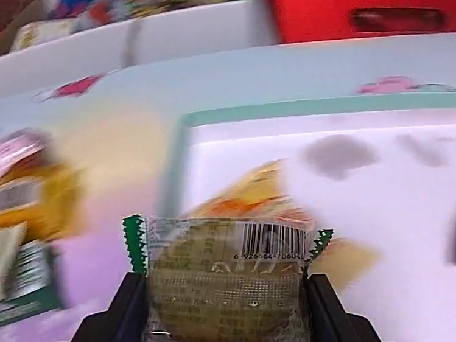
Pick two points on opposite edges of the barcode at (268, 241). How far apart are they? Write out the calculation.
Actual size ≈ 2.1 cm
Edge pixels: (242, 241), (305, 241)
Size in the image = 305 − 242 = 63 px
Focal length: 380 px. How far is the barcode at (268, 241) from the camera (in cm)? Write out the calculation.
Depth = focal length × actual size / size in the image = 380 × 2.1 / 63 = 12.7 cm
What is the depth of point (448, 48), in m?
0.342
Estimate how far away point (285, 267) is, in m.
0.115
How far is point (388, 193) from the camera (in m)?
0.234
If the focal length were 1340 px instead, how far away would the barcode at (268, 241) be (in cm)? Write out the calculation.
Depth = focal length × actual size / size in the image = 1340 × 2.1 / 63 = 44.7 cm
